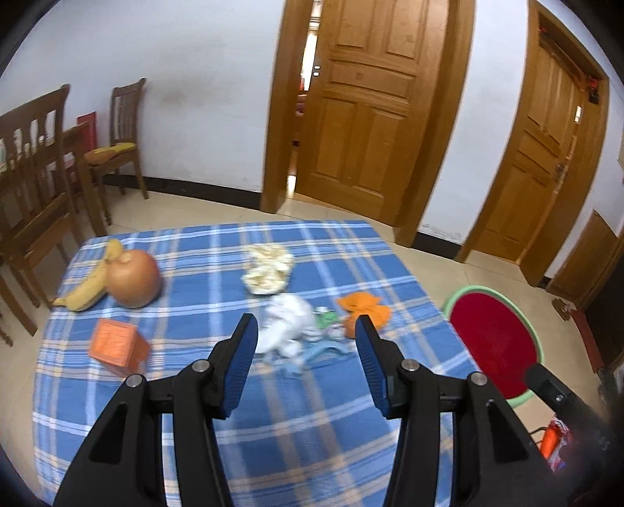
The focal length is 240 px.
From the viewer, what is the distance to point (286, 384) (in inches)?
8.15

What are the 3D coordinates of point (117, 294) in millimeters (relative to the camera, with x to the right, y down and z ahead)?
(-211, 40, 201)

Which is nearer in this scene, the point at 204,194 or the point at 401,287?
the point at 401,287

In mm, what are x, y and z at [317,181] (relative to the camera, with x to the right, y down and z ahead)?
(58, -550, 1658)

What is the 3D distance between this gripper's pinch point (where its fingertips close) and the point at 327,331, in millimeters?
127

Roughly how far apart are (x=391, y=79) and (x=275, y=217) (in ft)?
3.757

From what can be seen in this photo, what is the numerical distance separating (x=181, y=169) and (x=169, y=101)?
509 millimetres

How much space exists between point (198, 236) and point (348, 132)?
1360 mm

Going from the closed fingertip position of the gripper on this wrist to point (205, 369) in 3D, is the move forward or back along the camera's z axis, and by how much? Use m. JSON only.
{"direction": "back", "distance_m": 0.058}

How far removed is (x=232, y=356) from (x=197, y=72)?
1599mm

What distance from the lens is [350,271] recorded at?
35.1cm

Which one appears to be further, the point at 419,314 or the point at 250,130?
the point at 250,130

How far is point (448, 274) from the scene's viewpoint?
1.304m

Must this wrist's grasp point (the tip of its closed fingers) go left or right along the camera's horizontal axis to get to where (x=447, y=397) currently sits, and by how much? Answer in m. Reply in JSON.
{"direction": "right", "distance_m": 0.045}

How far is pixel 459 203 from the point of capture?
3.923ft

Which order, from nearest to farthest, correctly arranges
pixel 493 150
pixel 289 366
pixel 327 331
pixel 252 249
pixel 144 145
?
1. pixel 289 366
2. pixel 327 331
3. pixel 252 249
4. pixel 493 150
5. pixel 144 145

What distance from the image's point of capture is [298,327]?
0.224m

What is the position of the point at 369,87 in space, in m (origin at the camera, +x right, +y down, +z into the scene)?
(0.367, -1.037, 1.155)

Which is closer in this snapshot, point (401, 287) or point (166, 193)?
point (401, 287)

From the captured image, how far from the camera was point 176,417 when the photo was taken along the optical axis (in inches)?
1.93

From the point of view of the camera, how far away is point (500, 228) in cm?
144.0

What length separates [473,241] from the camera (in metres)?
1.306

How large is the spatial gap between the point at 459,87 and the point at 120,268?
142.7 cm

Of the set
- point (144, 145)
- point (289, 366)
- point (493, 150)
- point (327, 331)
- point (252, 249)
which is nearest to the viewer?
point (289, 366)

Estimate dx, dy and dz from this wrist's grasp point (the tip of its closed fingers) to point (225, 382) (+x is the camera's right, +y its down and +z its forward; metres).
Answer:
(-0.028, 0.008, -0.060)

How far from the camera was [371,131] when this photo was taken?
132.1 cm

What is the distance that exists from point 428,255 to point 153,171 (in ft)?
6.808
